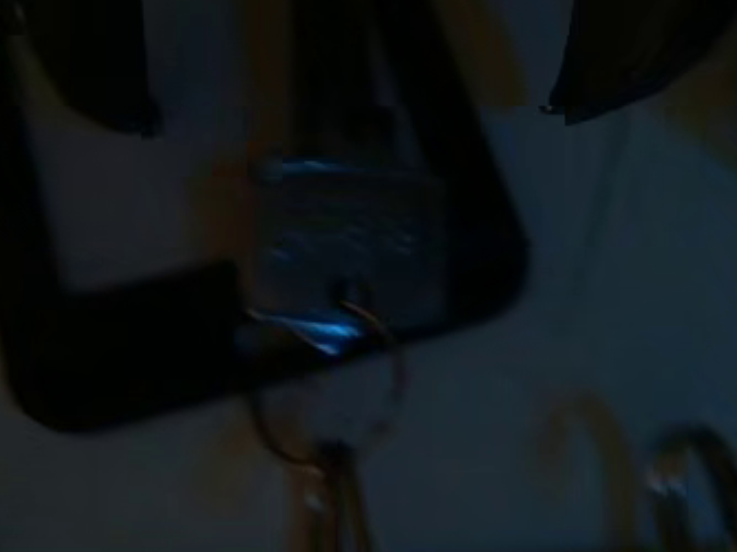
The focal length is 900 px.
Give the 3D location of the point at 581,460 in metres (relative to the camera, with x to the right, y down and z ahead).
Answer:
(0.027, 0.023, 0.118)

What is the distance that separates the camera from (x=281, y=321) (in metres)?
0.103

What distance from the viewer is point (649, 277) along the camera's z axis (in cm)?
12.2

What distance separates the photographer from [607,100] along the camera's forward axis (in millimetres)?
98

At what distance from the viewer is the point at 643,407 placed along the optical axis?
4.72 inches

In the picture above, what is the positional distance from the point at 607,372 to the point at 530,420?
12 millimetres

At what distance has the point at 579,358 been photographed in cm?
12.0

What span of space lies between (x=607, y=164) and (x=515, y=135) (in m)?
0.013

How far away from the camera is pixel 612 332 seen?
12.1cm

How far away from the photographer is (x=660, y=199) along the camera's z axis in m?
0.124

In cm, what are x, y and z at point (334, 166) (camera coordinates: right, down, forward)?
(-0.4, -1.3, 10.3)

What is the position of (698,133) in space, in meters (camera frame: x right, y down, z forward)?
(0.045, -0.020, 0.125)

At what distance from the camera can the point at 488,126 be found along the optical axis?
12.0 centimetres

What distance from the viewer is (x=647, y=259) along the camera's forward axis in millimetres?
123
